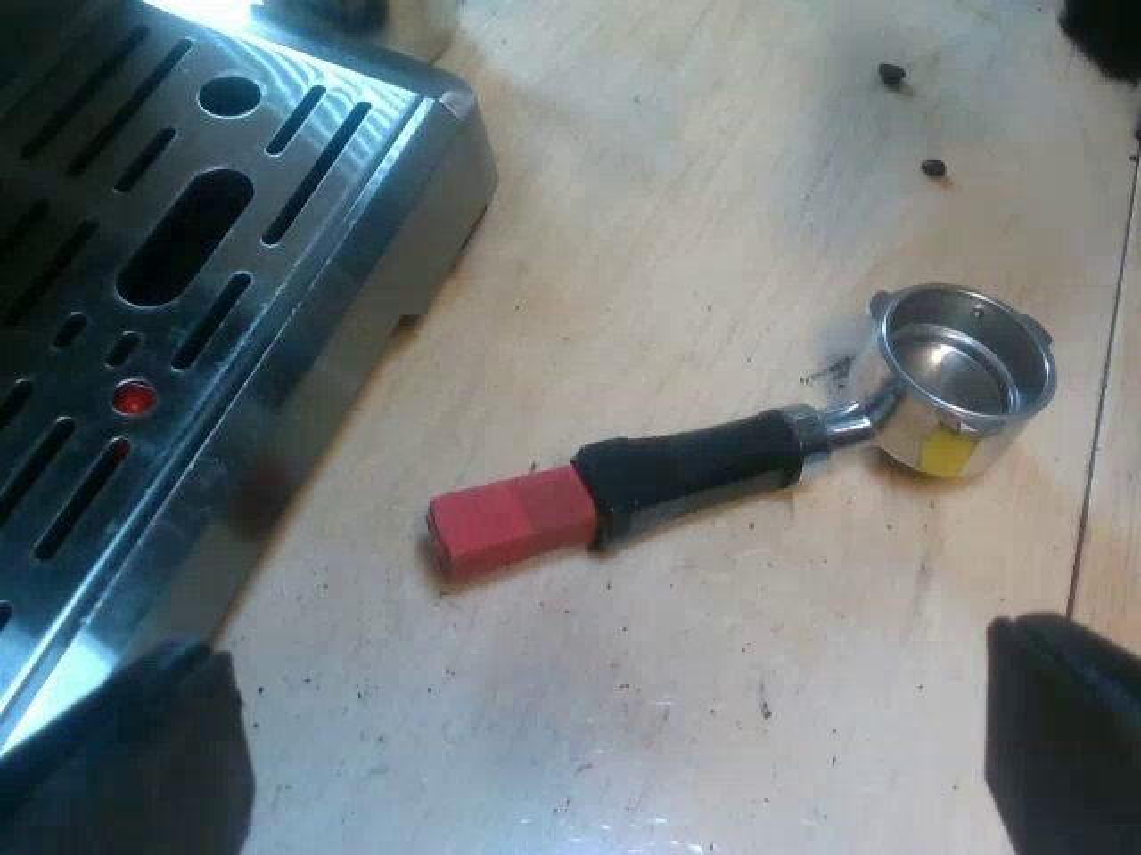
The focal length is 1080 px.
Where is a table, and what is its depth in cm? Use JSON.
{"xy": [714, 214], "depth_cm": 42.4}
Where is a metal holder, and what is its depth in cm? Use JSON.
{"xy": [714, 472], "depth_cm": 33.2}
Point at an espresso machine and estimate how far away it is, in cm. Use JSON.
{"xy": [197, 303], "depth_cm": 30.4}
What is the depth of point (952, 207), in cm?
44.1
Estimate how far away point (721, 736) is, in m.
0.31
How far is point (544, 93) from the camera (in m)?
0.45
